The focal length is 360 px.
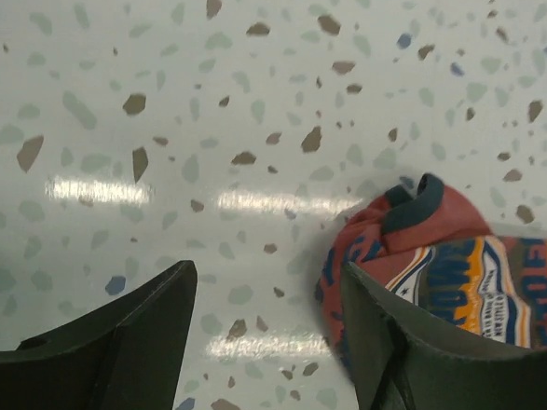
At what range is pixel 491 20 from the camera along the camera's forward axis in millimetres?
338

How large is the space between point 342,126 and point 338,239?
102mm

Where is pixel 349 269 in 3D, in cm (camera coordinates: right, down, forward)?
(2.8, 2.3, 13.0)

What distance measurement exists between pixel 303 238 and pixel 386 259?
7.5 cm

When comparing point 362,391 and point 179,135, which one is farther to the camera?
point 179,135

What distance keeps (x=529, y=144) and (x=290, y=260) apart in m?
0.259

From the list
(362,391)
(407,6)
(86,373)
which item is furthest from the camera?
(407,6)

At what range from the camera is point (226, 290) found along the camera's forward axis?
0.918 feet

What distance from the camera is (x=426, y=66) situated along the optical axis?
0.323m

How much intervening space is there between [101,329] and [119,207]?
206mm

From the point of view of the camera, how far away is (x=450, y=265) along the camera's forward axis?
26.6cm

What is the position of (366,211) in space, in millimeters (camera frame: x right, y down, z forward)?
(72, 5, 277)

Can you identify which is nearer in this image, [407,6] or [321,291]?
[321,291]

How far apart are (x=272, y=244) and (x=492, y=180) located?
21.5cm

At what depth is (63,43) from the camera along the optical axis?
27.0 centimetres

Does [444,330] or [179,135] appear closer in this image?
[444,330]

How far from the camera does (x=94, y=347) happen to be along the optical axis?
6.9 cm

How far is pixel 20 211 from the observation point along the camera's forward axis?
0.258 metres

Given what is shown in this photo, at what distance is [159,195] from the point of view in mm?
276

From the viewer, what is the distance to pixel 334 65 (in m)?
0.307

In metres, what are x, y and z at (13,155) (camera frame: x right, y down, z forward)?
(-0.183, -0.035, 0.260)

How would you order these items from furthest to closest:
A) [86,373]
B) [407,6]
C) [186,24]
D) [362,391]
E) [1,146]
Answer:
[407,6] → [186,24] → [1,146] → [362,391] → [86,373]

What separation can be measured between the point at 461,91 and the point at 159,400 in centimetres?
34.4
